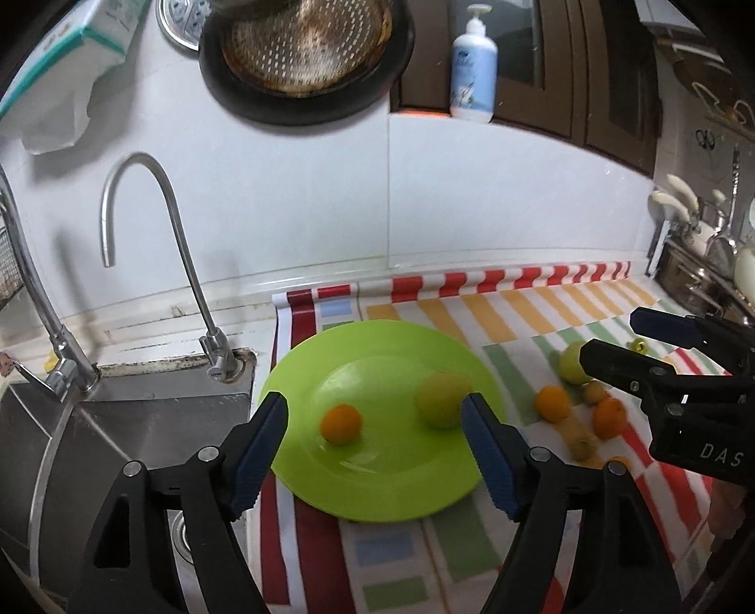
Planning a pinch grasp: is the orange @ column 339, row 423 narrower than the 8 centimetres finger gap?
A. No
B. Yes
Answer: B
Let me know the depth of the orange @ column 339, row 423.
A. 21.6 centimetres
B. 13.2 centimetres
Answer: A
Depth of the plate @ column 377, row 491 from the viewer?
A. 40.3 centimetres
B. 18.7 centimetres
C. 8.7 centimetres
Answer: B
